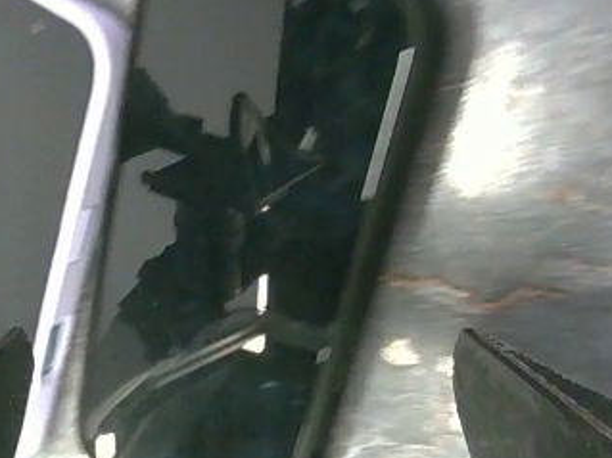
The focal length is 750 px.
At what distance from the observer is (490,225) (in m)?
0.148

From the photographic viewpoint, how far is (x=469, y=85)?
0.477 feet

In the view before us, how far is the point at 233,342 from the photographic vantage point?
176mm

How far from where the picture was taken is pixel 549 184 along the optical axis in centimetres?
14.0

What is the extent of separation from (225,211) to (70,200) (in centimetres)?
5.2

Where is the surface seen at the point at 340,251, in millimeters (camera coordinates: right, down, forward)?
(7, 5, 156)

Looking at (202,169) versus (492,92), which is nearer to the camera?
(492,92)

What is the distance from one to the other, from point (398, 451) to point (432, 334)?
0.030 metres

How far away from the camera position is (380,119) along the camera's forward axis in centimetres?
14.5

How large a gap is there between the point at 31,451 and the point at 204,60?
0.149m

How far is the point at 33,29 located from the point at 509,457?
155mm

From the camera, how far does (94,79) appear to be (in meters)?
0.184

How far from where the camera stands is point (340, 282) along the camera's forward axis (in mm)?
157

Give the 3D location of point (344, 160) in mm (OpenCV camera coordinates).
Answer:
(7, -14, 150)

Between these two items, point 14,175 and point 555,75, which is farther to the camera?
point 14,175

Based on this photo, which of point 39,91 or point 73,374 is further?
point 73,374

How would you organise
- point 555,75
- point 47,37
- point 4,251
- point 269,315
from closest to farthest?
point 555,75 < point 269,315 < point 47,37 < point 4,251

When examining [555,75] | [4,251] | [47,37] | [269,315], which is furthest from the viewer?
[4,251]

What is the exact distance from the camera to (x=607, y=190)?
0.135 metres

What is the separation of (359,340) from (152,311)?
0.181 ft

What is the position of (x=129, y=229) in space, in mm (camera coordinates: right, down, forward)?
(-45, 0, 187)

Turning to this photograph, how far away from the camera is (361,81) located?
145mm

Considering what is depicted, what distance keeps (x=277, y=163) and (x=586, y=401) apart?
3.12 inches
